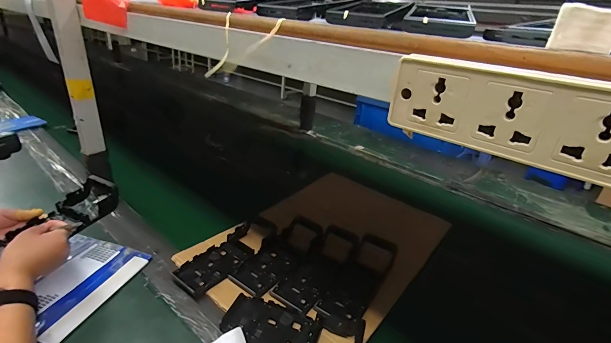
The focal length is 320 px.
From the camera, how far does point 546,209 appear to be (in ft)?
3.421

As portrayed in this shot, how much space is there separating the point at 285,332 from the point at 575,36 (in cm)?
50.1

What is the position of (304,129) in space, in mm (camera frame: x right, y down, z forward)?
(-5, -201, 1515)

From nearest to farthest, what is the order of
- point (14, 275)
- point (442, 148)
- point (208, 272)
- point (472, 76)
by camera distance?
point (472, 76) → point (14, 275) → point (208, 272) → point (442, 148)

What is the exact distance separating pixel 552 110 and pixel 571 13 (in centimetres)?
8.8

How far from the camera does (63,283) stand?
0.567 metres

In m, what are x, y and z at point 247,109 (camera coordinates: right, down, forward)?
(-0.363, -0.390, 1.994)

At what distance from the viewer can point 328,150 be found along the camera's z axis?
149.5cm

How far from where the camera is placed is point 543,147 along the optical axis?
0.610 ft

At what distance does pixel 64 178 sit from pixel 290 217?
0.694 m

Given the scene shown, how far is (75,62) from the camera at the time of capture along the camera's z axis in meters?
0.707

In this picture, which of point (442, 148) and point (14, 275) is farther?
point (442, 148)

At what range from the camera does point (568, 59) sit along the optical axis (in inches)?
7.66

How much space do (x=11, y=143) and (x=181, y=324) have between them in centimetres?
37.7

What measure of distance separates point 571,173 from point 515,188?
118.0cm

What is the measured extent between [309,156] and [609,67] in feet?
4.385

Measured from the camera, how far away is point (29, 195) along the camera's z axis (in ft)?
2.809

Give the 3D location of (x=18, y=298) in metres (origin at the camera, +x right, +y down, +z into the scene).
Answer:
(-0.386, 0.172, 0.426)

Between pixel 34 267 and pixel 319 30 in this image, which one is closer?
pixel 319 30

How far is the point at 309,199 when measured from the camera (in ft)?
2.594

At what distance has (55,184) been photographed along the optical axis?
0.893 m

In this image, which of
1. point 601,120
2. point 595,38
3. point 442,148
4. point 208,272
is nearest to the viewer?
point 601,120

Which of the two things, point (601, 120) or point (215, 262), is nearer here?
point (601, 120)
